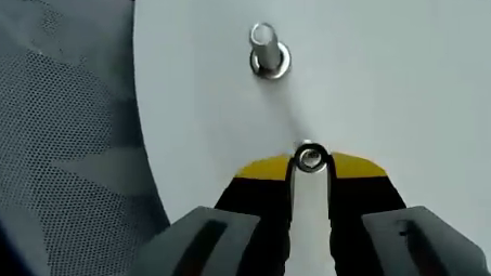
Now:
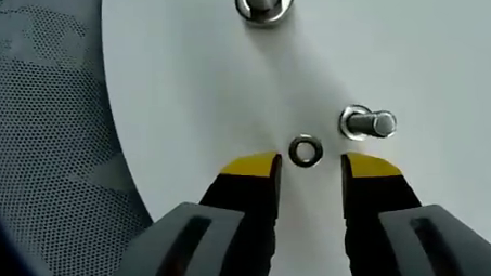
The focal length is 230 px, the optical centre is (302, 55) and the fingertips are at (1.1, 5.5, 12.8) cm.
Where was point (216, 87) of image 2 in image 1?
[228, 117]
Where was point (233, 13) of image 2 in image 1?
[246, 66]
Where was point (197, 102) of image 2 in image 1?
[214, 126]
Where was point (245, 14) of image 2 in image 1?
[255, 69]
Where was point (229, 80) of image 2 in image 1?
[238, 114]
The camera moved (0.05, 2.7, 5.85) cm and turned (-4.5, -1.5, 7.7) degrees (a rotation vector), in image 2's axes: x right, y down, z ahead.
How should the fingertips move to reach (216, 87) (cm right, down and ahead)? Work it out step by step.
Match in image 1: (228, 117)
Lens distortion: small
Without the rotation = (228, 117) rotated by (4.5, 1.5, -7.7) degrees = (243, 106)
Disparity in x = 243 − 216 = 27 px
Pixels from centre = 243 − 302 = -59 px
Depth = (focal length × move right − pixels from centre × move ahead) ÷ disparity = (230 × 0.05 − (-59) × 5.85) ÷ 27 = (11.5 − (-345.15)) ÷ 27 = 356.65 ÷ 27 = 13.2 cm
Right of the camera ≈ -5.2 cm
Down from the camera ≈ 2.0 cm
Offset = (right, down, depth) − fingertips = (-5.2, 2.0, 13.2) − (1.1, 5.5, 12.8) = (-6.3, -3.5, 0.4) cm
Would the fingertips close on that exact spot? no
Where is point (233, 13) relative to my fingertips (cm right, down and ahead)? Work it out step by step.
Match in image 1: (246, 66)
Lens distortion: too large to triangulate
Estimated depth ≈ 15.1 cm
Right of the camera ≈ -4.7 cm
Down from the camera ≈ -2.9 cm
Offset = (right, down, depth) − fingertips = (-4.7, -2.9, 15.1) − (1.1, 5.5, 12.8) = (-5.8, -8.4, 2.3) cm
Would the fingertips close on that exact spot? no
